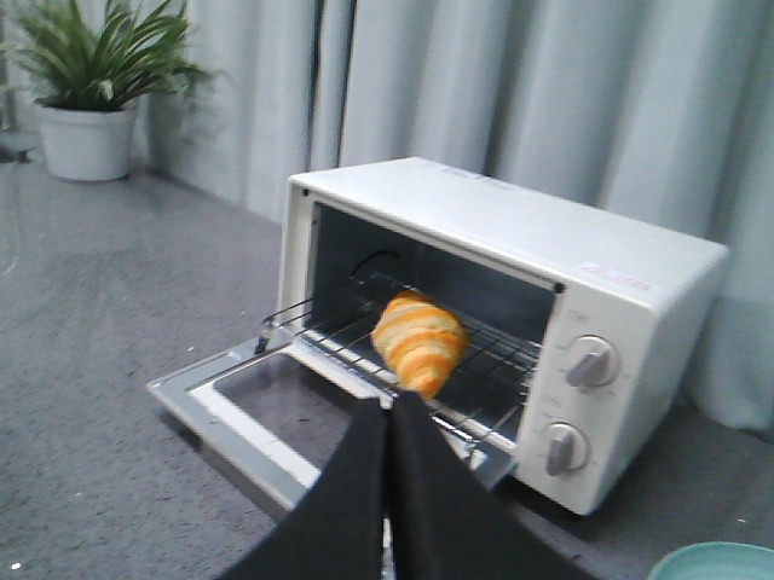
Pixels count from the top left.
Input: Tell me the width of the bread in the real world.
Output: 8.3 centimeters
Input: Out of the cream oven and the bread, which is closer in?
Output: The cream oven
